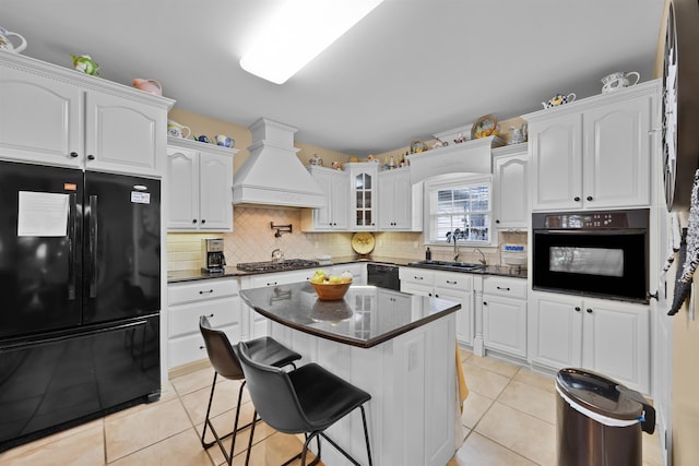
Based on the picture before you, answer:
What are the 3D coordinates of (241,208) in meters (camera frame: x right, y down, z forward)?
(-1.38, -0.31, 3.78)

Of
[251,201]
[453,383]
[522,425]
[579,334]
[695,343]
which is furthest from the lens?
[251,201]

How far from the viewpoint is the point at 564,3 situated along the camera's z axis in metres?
1.75

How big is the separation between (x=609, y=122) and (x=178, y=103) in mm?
3957

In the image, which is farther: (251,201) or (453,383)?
(251,201)

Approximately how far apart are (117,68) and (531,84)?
3560 mm

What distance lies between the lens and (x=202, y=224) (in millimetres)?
3145

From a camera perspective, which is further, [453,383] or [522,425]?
[522,425]

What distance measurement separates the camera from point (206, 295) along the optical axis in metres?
2.92

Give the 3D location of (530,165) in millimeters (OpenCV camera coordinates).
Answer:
(1704, -638, 2777)

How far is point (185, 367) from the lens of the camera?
2842 mm

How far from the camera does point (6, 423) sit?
5.94ft

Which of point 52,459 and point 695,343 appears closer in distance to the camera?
point 695,343

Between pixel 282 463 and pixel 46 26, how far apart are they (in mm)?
3141

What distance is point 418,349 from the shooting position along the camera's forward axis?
1454 mm

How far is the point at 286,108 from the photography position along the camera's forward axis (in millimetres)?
3186

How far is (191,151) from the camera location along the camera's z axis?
3061 millimetres

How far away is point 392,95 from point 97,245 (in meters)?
2.77

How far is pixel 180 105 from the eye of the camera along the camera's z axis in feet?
10.3

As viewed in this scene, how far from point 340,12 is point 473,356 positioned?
325 centimetres

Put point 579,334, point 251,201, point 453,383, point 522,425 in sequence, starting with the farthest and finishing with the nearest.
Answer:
1. point 251,201
2. point 579,334
3. point 522,425
4. point 453,383

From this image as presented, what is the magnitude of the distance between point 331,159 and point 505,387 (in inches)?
150

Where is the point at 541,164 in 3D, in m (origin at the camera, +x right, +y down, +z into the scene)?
(1.76, -0.63, 2.71)
